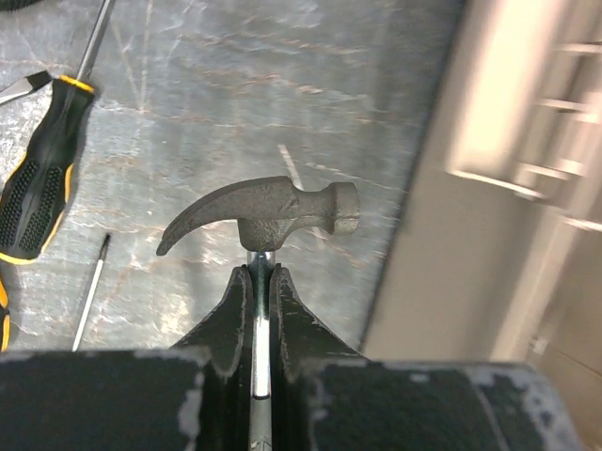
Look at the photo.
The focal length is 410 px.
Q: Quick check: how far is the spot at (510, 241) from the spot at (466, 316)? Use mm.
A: roughly 41 mm
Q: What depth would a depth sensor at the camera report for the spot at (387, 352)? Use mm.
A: Roughly 254 mm from the viewpoint.
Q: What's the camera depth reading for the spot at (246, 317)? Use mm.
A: Close to 96 mm.
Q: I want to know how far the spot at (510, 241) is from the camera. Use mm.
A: Its depth is about 178 mm.
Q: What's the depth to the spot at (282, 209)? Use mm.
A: 126 mm or so.
